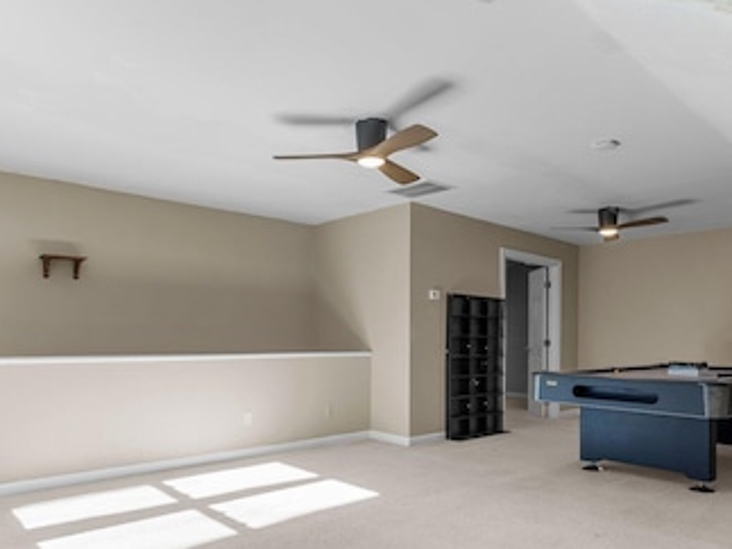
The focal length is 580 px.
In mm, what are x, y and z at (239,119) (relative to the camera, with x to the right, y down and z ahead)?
(-797, -956, 3839)

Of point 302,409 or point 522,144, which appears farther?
point 302,409

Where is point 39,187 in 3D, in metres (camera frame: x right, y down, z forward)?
(-2.82, -0.72, 5.22)

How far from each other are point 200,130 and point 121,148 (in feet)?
2.63

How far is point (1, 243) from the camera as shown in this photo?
5001 mm

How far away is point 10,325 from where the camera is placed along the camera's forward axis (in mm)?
4975

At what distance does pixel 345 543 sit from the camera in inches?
115

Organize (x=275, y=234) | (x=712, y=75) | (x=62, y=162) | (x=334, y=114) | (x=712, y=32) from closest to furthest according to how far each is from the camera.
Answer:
(x=712, y=32), (x=712, y=75), (x=334, y=114), (x=62, y=162), (x=275, y=234)

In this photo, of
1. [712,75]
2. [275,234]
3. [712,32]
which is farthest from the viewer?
[275,234]

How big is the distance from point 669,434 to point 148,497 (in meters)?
3.71

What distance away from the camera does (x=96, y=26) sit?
278cm

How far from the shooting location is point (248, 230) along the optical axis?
6.52 metres

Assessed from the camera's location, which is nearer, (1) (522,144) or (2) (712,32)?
(2) (712,32)

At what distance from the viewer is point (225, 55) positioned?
3.02m

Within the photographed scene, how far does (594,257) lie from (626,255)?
45 centimetres

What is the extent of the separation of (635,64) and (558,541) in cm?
245

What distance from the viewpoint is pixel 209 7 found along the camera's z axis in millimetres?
2605

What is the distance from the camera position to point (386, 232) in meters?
6.21

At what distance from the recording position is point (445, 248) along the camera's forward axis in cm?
632

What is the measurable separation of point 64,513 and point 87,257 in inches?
103

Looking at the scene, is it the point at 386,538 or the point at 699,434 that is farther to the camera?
the point at 699,434

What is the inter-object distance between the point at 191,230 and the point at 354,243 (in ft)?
5.66

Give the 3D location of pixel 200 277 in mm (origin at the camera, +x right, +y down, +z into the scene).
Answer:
(-1703, 69, 6102)
